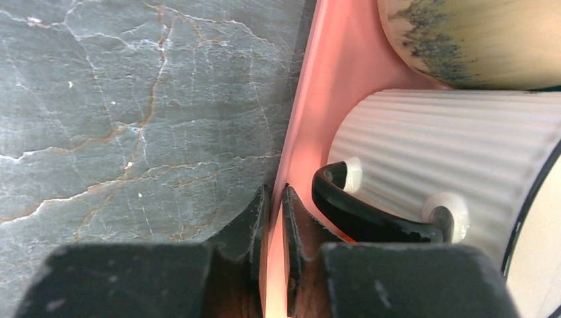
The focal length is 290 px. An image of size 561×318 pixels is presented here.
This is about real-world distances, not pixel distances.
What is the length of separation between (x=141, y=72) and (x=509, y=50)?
0.449 feet

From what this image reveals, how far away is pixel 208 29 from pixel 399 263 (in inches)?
4.71

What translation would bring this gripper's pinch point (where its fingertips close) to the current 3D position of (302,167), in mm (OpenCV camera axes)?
(14, -13, 5)

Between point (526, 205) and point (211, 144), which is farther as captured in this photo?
point (211, 144)

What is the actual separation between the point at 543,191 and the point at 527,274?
2.6 cm

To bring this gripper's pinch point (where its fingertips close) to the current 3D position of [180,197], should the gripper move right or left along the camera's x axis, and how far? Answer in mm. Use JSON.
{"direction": "left", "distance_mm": 45}

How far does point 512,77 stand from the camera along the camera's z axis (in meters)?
0.11

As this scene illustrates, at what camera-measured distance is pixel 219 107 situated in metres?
0.13

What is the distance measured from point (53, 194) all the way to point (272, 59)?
0.357 feet

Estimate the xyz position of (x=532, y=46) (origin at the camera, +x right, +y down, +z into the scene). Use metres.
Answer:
(0.085, -0.038, 0.095)

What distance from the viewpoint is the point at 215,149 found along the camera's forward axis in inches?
5.35

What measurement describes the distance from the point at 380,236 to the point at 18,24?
0.449 ft

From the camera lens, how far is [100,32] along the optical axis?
106 millimetres

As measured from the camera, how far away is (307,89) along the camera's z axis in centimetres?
14.5

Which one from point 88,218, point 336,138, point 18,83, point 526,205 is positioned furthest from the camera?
point 336,138

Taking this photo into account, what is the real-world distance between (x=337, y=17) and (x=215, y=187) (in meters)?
0.10

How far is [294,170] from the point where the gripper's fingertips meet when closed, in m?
0.01

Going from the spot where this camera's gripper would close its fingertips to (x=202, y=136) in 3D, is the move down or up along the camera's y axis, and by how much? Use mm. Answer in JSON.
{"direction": "up", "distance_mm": 28}

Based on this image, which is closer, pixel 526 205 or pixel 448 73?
pixel 526 205

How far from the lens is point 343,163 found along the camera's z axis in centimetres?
13.1

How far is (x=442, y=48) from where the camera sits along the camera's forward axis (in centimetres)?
11.1

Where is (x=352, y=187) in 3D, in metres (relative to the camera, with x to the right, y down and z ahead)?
(0.033, 0.012, 0.129)

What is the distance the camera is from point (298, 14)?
137 mm

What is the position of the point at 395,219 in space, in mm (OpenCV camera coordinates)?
(34, 17, 83)

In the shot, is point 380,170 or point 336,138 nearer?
point 380,170

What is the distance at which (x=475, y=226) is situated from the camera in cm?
8.5

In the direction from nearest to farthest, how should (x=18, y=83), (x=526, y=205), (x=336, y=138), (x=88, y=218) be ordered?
(x=526, y=205), (x=18, y=83), (x=88, y=218), (x=336, y=138)
